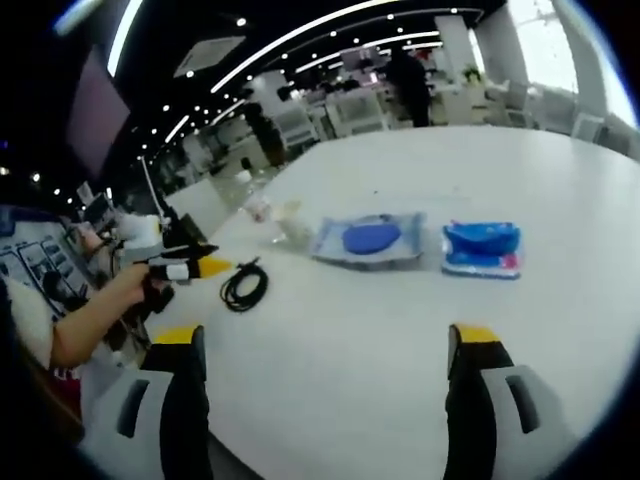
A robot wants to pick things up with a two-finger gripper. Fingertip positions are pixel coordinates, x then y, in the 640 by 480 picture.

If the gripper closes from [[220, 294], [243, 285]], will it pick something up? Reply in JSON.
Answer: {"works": true}

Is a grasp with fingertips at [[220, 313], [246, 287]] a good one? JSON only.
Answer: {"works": true}

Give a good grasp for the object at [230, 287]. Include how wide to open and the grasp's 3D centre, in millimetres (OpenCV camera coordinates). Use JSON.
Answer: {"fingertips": [[218, 292], [246, 284]], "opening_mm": 80, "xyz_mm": [-193, 111, 406]}

